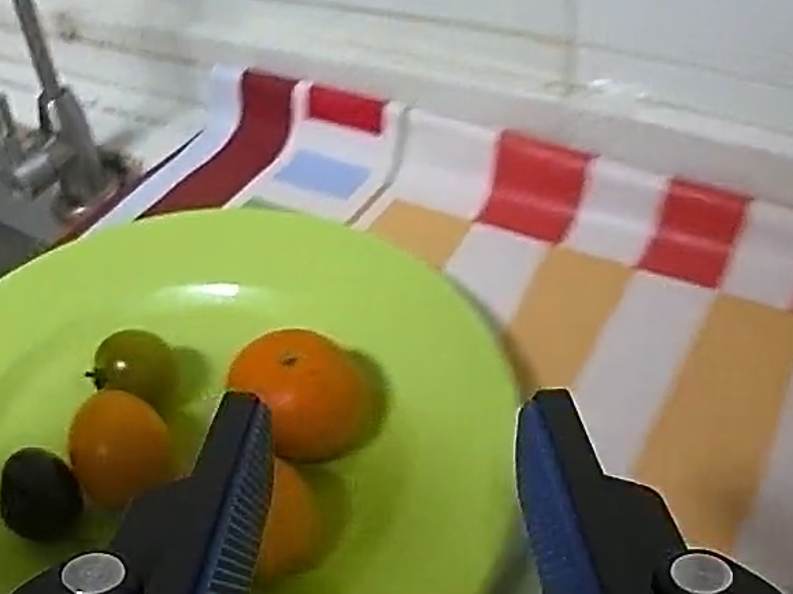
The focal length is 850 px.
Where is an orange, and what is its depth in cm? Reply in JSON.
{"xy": [317, 393], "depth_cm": 23.9}
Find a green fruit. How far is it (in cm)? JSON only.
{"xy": [134, 362], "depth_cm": 26.3}
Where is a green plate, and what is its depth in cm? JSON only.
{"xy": [423, 516], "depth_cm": 22.2}
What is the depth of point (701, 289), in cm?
30.3
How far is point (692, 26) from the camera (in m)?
0.306
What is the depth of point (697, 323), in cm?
29.0
